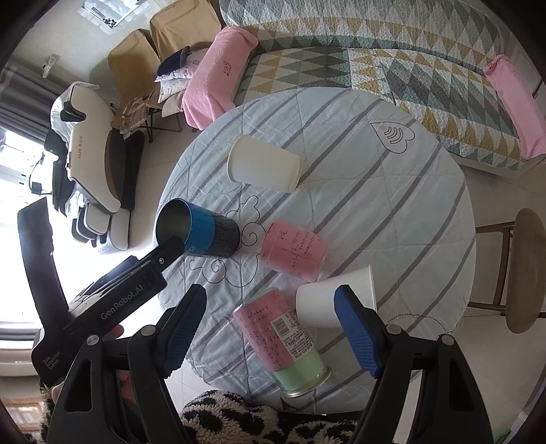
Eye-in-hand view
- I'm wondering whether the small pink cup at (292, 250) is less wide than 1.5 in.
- No
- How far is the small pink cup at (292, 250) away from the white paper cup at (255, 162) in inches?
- Roughly 4.8 in
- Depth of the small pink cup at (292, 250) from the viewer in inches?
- Roughly 8.8 in
